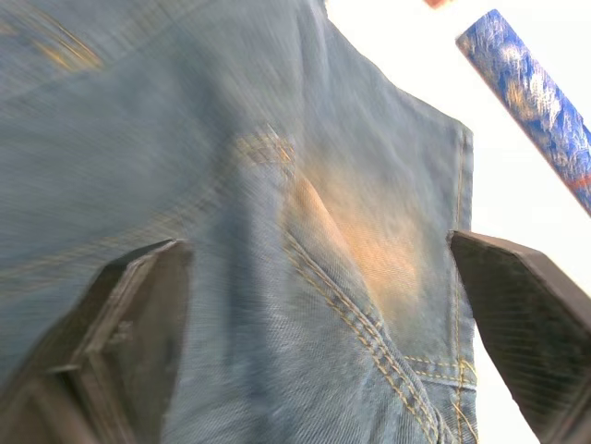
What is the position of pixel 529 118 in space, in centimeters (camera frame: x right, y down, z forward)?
(24.9, -10.6, 37.9)

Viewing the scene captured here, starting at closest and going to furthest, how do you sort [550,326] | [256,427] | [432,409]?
[550,326] → [256,427] → [432,409]

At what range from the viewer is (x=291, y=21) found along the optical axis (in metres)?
0.240

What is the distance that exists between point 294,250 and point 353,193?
6.8 cm

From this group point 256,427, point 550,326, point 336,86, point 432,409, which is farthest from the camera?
point 336,86

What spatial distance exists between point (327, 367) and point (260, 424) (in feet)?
0.108

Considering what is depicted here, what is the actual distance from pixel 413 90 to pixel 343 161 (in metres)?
0.149

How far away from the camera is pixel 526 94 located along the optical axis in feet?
1.235

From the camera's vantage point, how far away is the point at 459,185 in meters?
0.262

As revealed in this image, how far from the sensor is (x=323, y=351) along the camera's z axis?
0.474 feet

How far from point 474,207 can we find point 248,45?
0.646ft

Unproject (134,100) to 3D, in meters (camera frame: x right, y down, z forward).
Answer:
(-0.082, -0.061, 0.185)

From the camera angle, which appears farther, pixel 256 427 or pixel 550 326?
pixel 256 427

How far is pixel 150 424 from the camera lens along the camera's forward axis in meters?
0.065

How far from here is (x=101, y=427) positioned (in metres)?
0.055

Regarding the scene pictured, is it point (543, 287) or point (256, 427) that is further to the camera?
point (256, 427)

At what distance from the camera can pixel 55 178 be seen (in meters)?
0.151

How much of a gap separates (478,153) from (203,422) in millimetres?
305

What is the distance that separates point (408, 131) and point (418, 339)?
141 millimetres

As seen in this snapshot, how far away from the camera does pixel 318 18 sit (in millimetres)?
259

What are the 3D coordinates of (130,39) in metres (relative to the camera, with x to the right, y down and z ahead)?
(-0.089, -0.097, 0.195)

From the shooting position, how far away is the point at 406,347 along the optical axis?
0.575 feet

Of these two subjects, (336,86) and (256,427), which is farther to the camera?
(336,86)
